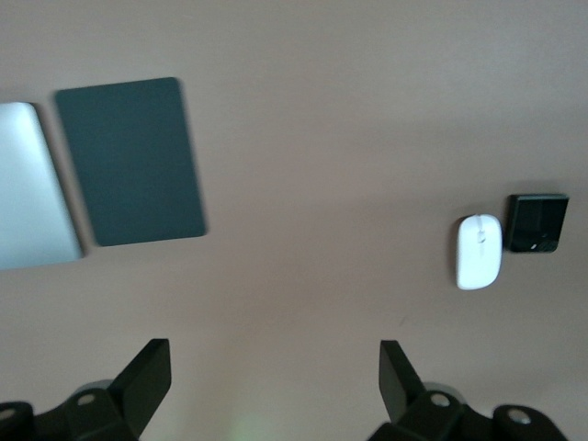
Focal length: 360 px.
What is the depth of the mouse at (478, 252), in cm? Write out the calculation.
Actual span ≈ 6.2 cm
Edges: (457, 252), (501, 252)
Span in pixels = 501 - 457 = 44 px
Distance from the camera = focal length * actual span / span in pixels = 360 * 6.2 / 44 = 50.7 cm
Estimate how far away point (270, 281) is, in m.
0.52
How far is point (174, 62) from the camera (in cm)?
42.8
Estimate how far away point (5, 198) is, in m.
0.46
